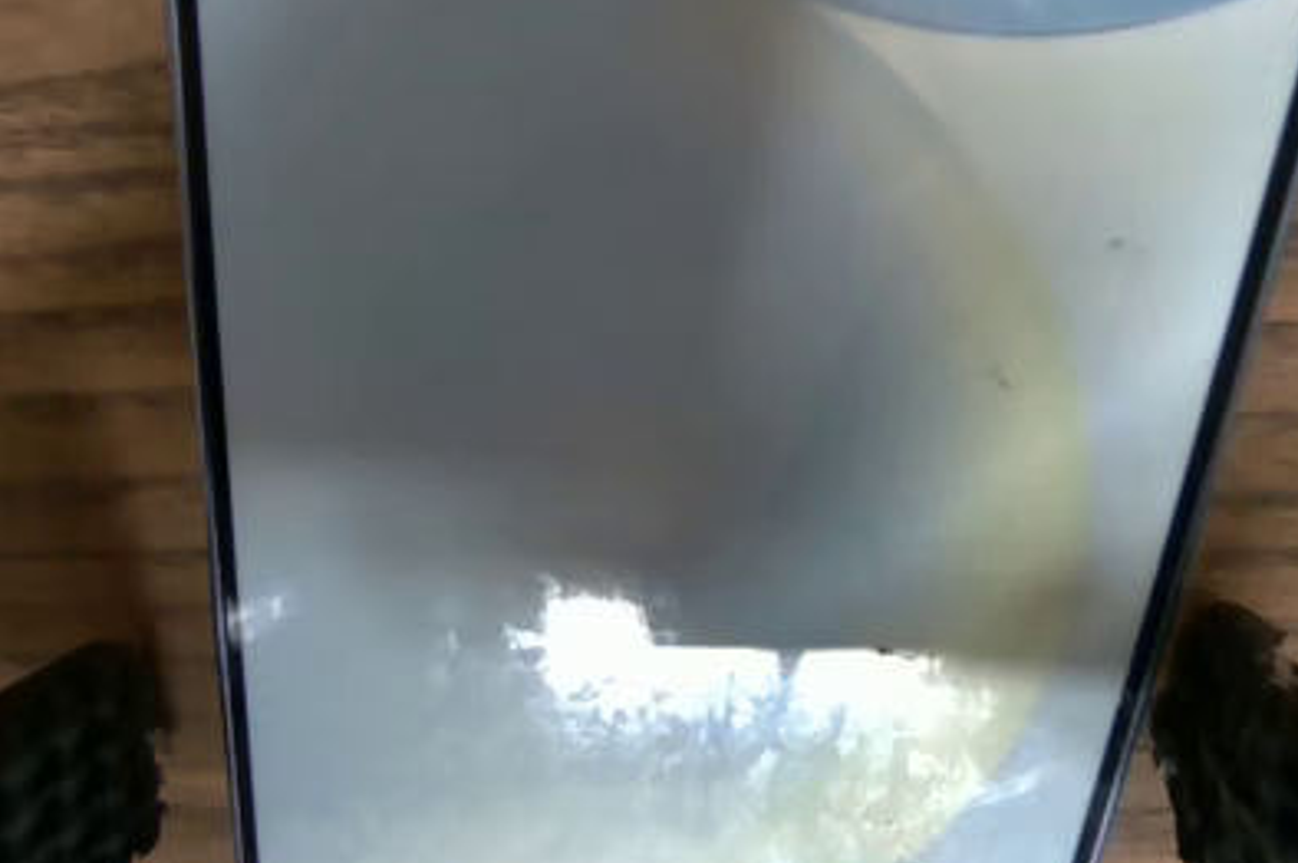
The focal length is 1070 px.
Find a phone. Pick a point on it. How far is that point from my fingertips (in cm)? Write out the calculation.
Where the fingertips would meet: pixel (621, 701), depth ≈ 9.5 cm
Phone: pixel (756, 54), depth ≈ 7.6 cm
Ahead = object depth - fingertip depth = 7.6 - 9.5 = -1.9 cm
Right of the fingertips ≈ 1.0 cm
Down from the fingertips ≈ -5.3 cm
Distance = sqrt(ahead^2 + right^2 + down^2) = sqrt((-1.9)^2 + 1.0^2 + (-5.3)^2) = 5.7 cm
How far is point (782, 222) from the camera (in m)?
0.08
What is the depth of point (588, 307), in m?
0.08
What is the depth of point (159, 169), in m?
0.08
